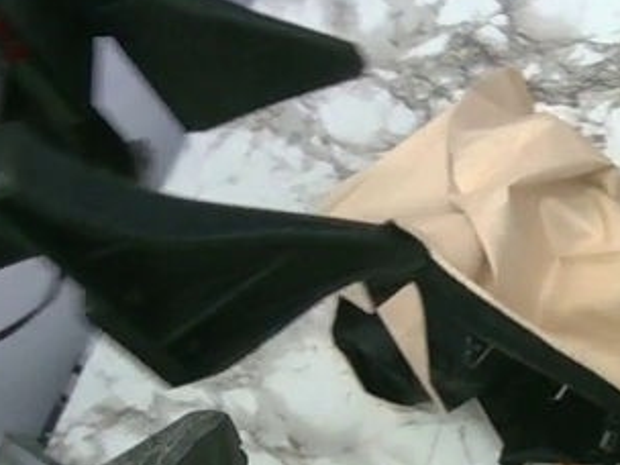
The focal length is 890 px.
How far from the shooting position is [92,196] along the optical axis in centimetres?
23.6

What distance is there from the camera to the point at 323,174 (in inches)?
28.08

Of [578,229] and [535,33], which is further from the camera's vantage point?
[535,33]

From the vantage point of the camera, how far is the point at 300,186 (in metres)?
0.72

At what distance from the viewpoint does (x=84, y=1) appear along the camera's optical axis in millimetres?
317

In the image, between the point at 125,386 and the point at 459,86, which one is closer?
the point at 459,86

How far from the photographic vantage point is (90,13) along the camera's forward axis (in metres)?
0.32

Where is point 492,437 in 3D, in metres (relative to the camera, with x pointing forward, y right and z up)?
(0.512, 0.108, -0.122)

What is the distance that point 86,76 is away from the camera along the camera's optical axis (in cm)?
30.7

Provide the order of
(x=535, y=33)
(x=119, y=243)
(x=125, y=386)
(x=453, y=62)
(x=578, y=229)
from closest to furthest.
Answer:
(x=119, y=243) < (x=578, y=229) < (x=535, y=33) < (x=453, y=62) < (x=125, y=386)

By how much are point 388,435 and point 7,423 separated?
0.44 meters

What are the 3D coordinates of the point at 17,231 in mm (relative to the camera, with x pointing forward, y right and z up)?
(224, -67, -1)

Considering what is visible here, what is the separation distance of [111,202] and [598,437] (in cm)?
27.8

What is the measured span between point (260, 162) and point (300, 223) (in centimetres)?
51.4

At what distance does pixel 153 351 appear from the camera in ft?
0.88

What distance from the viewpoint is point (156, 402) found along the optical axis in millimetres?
738

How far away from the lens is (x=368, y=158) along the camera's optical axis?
27.02 inches

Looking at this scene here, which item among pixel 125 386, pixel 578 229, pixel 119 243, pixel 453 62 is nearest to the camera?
pixel 119 243

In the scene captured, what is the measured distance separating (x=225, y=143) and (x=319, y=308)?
0.22 meters

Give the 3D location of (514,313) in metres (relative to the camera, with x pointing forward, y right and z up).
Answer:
(0.253, 0.060, -0.023)

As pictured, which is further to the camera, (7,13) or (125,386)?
(125,386)

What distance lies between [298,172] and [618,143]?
281 mm

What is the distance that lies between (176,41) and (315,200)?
1.262ft
